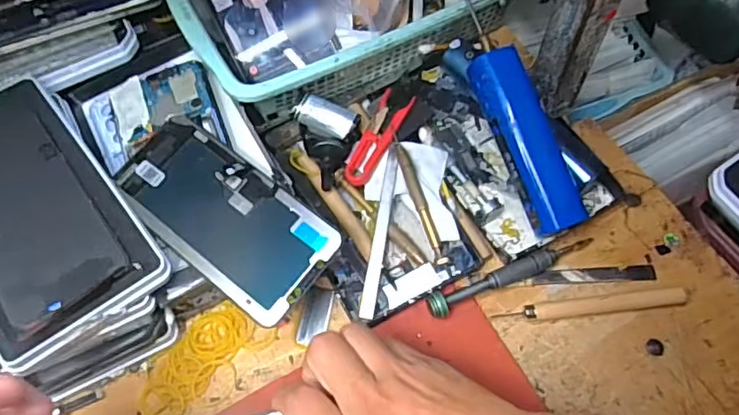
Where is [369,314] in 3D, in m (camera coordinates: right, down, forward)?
(0.000, 0.071, 0.382)

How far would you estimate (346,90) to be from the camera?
450 millimetres

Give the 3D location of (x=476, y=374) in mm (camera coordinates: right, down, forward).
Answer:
(69, 108, 372)

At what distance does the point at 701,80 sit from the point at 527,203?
0.310 metres

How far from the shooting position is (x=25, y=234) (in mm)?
355

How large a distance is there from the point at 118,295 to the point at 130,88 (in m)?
0.156

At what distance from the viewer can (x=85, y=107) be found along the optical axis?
424mm

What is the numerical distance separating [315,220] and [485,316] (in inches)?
5.18

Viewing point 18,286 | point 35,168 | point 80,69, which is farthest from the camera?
point 80,69

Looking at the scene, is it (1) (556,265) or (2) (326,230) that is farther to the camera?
(1) (556,265)

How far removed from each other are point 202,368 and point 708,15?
0.630 meters

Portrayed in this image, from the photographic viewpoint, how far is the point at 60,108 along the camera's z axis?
40.4 centimetres

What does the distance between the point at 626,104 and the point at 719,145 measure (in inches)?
3.58

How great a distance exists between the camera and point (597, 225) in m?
0.414

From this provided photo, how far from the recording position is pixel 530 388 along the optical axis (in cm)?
36.5

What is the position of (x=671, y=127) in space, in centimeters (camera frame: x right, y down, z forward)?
(29.5, -7.8, 56.0)

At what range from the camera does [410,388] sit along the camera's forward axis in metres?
0.294

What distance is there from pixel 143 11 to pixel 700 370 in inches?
18.32

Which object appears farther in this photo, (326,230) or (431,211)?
(431,211)

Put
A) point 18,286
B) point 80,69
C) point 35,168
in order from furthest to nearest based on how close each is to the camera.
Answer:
1. point 80,69
2. point 35,168
3. point 18,286

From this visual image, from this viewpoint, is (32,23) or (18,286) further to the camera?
(32,23)

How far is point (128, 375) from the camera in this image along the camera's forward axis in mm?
379

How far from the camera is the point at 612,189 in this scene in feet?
1.372
